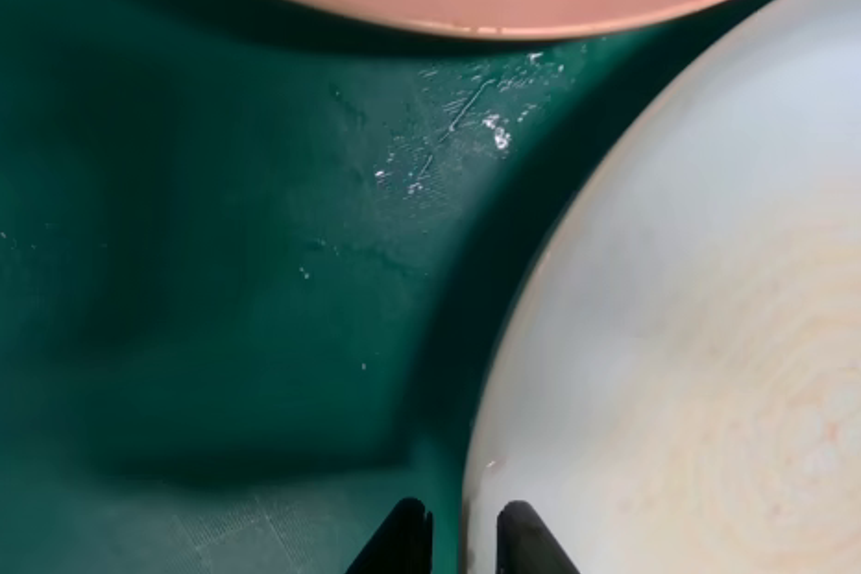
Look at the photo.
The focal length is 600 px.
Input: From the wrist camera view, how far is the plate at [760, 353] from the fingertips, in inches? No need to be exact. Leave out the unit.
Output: 3
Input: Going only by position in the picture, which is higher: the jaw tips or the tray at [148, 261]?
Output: the tray at [148, 261]
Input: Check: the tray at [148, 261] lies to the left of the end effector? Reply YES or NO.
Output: YES
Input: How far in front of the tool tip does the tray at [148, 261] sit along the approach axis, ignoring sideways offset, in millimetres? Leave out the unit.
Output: 12
